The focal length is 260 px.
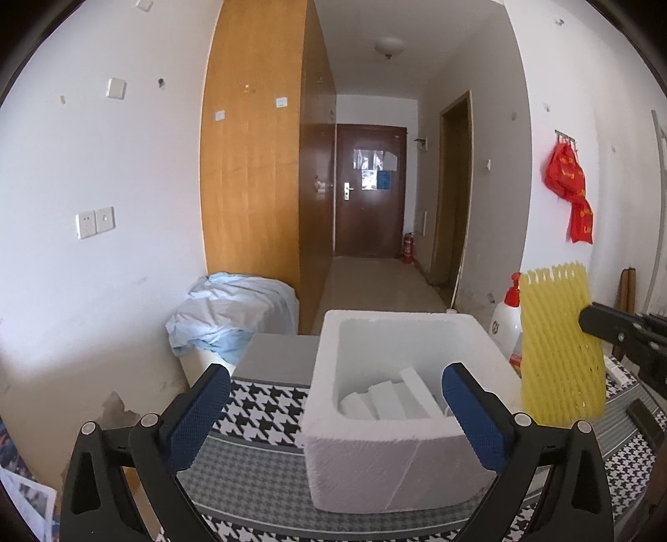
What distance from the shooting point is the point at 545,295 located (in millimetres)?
136

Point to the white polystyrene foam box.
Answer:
(400, 417)

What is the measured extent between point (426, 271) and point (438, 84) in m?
2.372

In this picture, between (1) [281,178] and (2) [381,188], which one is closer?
(1) [281,178]

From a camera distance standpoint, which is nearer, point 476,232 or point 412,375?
point 412,375

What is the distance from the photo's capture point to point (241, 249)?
4.549 ft

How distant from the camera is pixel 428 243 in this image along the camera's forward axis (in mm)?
2975

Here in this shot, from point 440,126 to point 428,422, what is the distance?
3.001 meters

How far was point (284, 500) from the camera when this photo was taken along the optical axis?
0.690 ft

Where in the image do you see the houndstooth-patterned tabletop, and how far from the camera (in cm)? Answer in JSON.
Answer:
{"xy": [263, 413], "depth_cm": 33.8}

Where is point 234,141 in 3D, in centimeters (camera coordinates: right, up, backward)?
(-54.6, 80.4, -115.0)

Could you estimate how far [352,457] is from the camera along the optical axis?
0.142 meters

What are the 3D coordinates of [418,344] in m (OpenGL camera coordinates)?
(0.097, -0.064, -0.286)

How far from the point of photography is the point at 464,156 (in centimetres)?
204.3

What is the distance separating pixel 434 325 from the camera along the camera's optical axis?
0.911 feet

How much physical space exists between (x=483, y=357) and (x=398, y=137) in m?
3.875

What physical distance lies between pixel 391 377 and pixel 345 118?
3898 mm

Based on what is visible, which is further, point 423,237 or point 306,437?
point 423,237

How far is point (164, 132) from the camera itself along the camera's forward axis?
835mm
